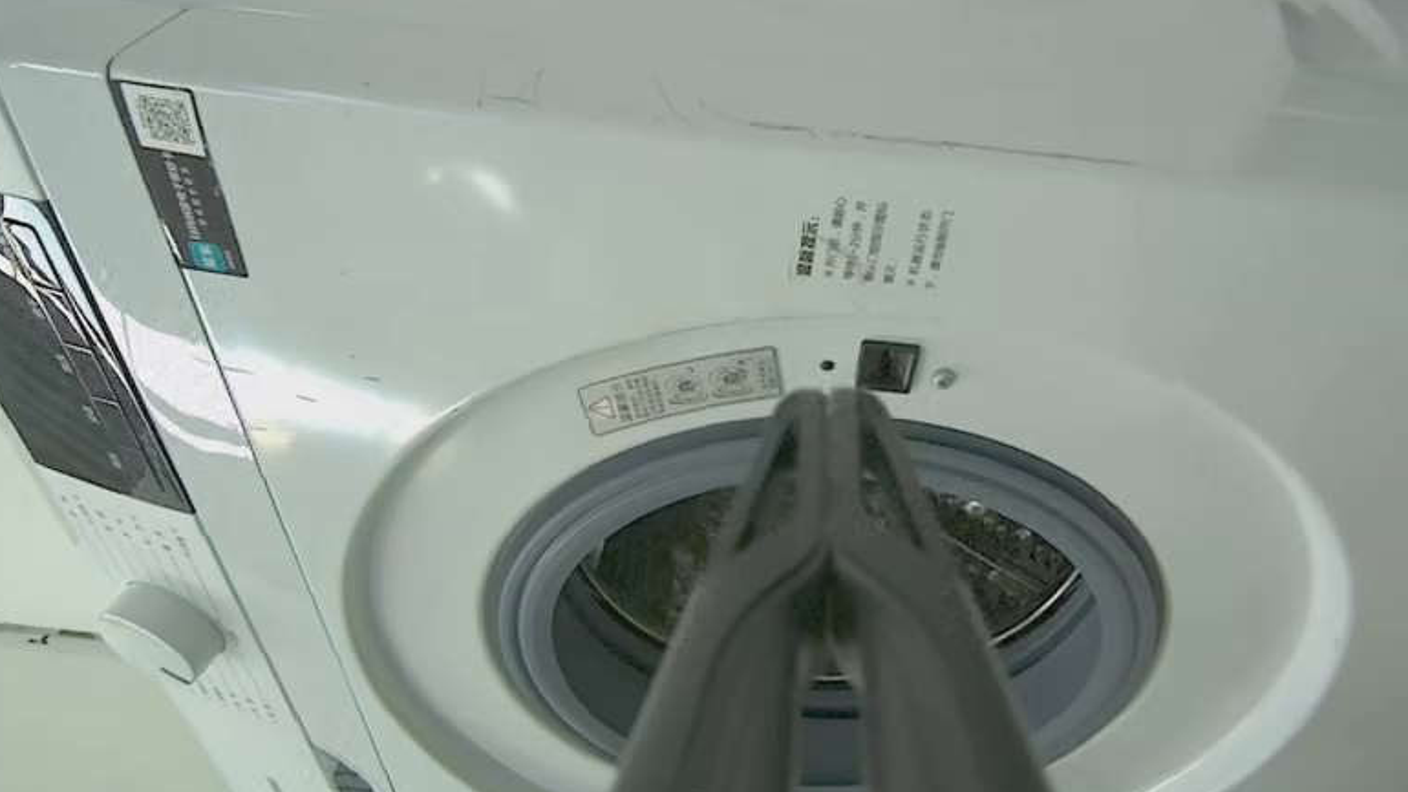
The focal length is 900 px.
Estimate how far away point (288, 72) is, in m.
0.26
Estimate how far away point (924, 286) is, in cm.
29.5
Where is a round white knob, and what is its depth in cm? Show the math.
Position in the image: (160, 633)
Edges: (110, 607), (213, 659)
Size in pixels = sqrt((213 - 110)^2 + (659 - 607)^2) = 115 px
Actual size ≈ 5.2 cm
Distance from the camera = focal length * actual size / size in pixels = 900 * 5.2 / 115 = 40.7 cm
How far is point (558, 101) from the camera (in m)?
0.26
